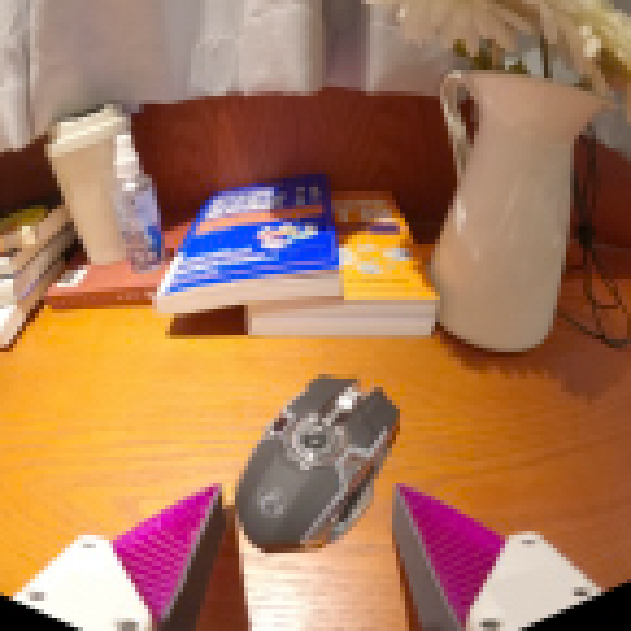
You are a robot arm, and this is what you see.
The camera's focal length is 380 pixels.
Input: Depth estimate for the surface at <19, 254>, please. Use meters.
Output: 0.306 m
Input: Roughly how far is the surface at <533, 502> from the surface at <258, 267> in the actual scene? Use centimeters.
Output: 25.4 cm
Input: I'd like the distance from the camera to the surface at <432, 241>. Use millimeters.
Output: 434 mm
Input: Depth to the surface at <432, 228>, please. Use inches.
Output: 18.0 in
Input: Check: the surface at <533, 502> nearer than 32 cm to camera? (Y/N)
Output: Y
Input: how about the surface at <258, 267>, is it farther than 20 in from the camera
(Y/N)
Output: N
